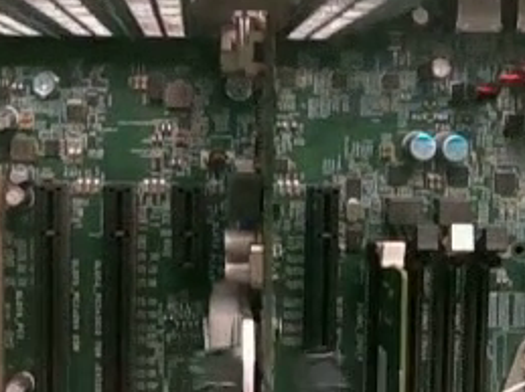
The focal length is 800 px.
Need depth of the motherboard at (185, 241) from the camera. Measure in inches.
9.2
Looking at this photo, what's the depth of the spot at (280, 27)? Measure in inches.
8.0
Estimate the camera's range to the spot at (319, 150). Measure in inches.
9.6
